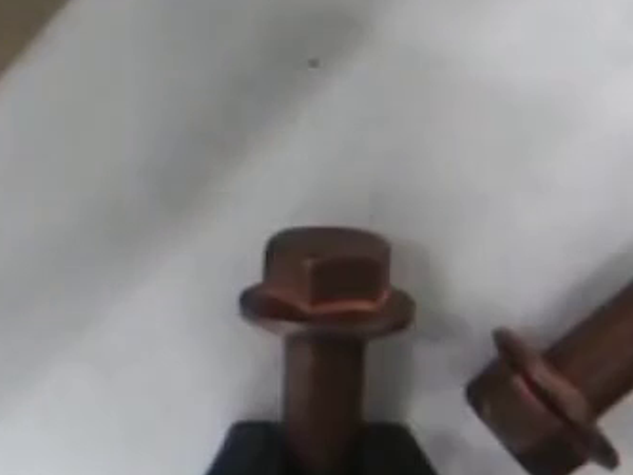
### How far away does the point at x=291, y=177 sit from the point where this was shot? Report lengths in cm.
11.8 cm, roughly.

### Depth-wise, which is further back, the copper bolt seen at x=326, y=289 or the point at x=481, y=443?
The point at x=481, y=443 is more distant.

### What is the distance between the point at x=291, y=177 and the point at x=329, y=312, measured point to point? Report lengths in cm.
Around 2.2 cm.

